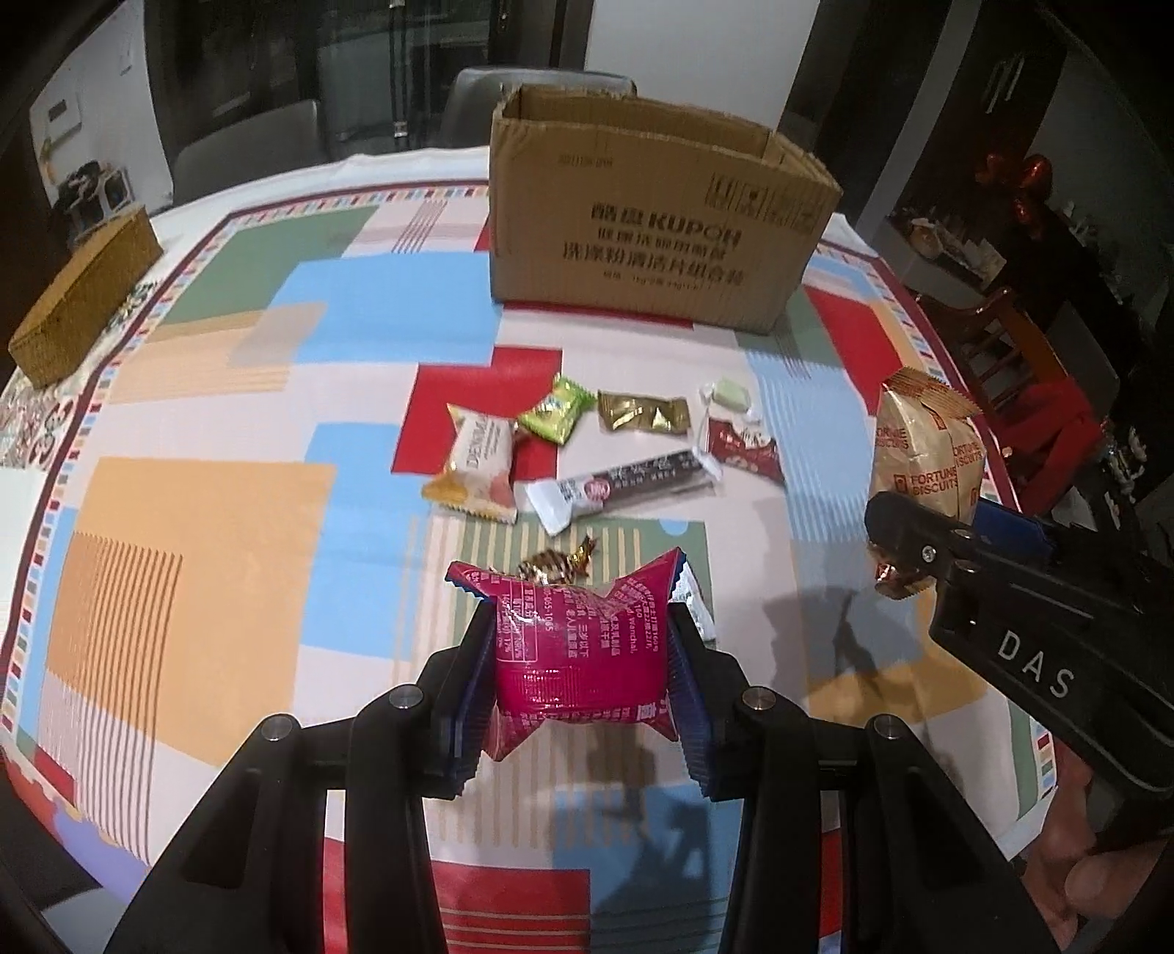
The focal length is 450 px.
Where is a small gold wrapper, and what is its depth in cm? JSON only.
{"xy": [621, 412], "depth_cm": 27.4}
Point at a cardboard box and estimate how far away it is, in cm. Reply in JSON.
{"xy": [625, 203], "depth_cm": 24.2}
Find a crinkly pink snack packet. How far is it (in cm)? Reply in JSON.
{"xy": [580, 654], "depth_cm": 9.1}
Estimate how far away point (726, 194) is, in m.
0.23
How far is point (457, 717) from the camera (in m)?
0.07
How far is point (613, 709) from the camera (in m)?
0.09
